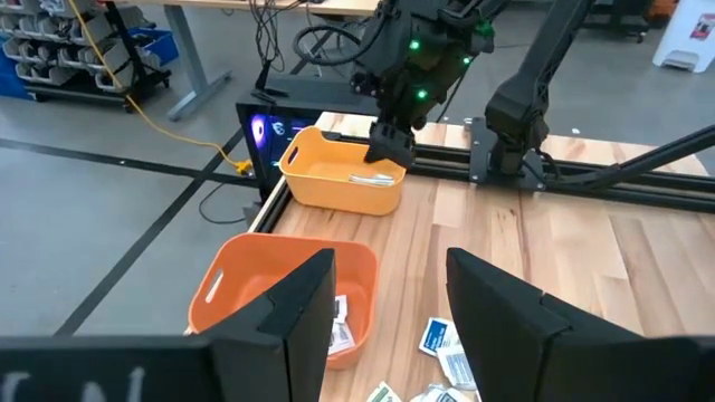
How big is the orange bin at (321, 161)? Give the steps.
Actual size ≈ 20.6 cm
Edge pixels: (283, 156), (399, 197)
Apparent size = sqrt((399 - 283)^2 + (197 - 156)^2) = 123 px
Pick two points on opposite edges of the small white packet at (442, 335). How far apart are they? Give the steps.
Actual size ≈ 4.7 cm
Edge pixels: (434, 355), (448, 321)
Apparent size = sqrt((448 - 434)^2 + (355 - 321)^2) = 37 px
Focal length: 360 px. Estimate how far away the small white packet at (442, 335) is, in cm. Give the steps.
Distance = focal length * actual size / apparent size = 360 * 4.7 / 37 = 45.7 cm
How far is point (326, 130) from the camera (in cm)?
78.7
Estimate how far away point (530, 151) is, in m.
0.65
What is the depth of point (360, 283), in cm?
49.1
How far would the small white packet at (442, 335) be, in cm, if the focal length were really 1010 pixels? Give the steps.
Distance = focal length * actual size / apparent size = 1010 * 4.7 / 37 = 128.3 cm
